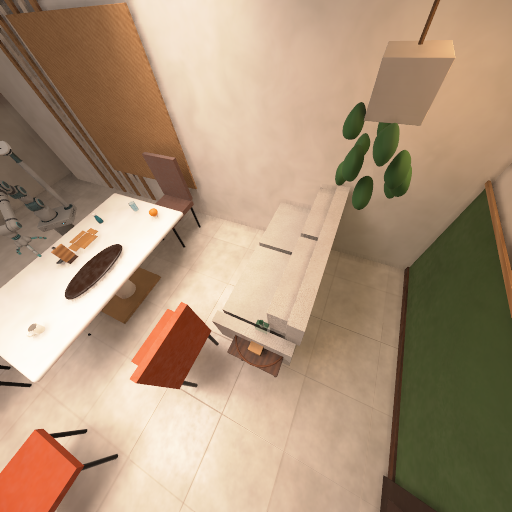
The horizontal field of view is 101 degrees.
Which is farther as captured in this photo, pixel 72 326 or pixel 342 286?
pixel 342 286

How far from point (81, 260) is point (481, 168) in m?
3.490

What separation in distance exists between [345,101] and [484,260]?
4.695 ft

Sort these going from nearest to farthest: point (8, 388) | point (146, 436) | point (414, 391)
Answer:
point (414, 391)
point (146, 436)
point (8, 388)

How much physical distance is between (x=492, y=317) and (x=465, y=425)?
23.53 inches

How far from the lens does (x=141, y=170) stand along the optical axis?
10.404 ft

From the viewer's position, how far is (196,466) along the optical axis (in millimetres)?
1739

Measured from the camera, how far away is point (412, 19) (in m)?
1.136

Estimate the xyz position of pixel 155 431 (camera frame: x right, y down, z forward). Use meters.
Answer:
(-0.905, 1.580, 1.895)

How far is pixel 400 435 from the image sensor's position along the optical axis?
5.410 feet

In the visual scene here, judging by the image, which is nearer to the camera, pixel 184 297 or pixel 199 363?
pixel 199 363

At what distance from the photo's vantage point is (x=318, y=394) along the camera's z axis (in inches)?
76.51

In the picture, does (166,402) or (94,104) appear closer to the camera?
(166,402)

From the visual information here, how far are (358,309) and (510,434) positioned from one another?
146.6 centimetres

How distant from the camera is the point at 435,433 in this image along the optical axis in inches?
51.50

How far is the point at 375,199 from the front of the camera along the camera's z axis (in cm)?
202.5

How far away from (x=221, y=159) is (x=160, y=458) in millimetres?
2935

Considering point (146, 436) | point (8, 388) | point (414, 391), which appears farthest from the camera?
point (8, 388)

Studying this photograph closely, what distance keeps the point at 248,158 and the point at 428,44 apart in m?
1.717

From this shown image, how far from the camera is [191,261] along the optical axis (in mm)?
2946

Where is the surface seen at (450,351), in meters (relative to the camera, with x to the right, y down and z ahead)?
(1.298, 0.637, 1.405)

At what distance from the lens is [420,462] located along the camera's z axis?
135.4cm

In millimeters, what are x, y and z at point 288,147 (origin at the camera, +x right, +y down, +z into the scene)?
(306, -1023, 1984)
